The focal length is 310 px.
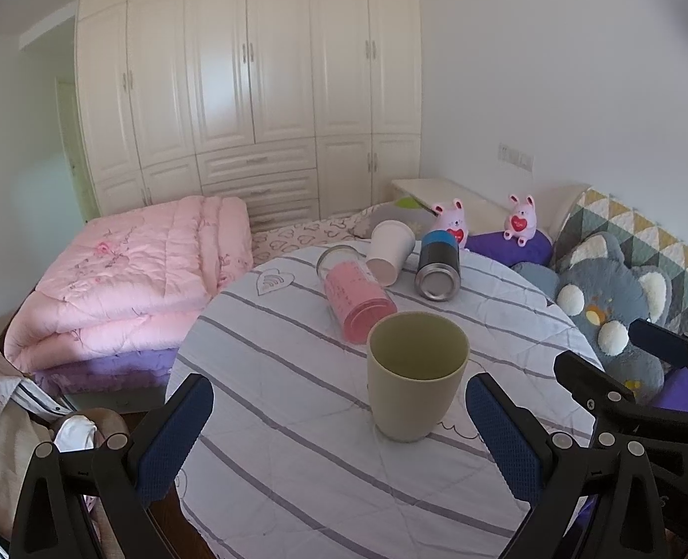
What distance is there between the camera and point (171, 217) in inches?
46.54

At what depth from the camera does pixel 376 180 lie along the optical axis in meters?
2.137

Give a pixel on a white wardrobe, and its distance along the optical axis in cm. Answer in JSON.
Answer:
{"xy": [244, 86], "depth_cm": 154.7}

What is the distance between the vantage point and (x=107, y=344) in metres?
0.706

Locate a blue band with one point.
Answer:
(441,239)

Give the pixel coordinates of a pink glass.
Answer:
[356, 301]

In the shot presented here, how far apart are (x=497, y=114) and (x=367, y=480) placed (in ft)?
5.517

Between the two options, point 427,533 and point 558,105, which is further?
point 558,105

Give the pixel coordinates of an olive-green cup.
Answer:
[415, 376]

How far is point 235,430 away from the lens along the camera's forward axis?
0.825 ft

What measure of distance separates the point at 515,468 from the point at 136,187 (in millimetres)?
2199

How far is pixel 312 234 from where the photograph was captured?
5.212ft

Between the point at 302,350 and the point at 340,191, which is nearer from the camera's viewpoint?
the point at 302,350

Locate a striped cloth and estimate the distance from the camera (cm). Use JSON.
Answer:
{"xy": [294, 458], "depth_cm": 23.2}

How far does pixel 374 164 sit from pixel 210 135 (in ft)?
3.744

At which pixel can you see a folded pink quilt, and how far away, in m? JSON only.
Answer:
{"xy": [135, 279], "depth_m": 0.759}

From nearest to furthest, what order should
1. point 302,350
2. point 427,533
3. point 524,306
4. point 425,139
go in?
1. point 427,533
2. point 302,350
3. point 524,306
4. point 425,139

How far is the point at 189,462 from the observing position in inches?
8.49

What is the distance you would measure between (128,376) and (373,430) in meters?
0.933

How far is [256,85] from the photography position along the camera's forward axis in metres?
1.564

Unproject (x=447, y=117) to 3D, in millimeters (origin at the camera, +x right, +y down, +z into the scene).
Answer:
(668, -1041, 1691)

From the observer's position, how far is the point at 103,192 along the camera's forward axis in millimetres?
1534

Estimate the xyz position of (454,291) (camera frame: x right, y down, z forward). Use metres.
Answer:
(0.154, 0.017, 0.405)
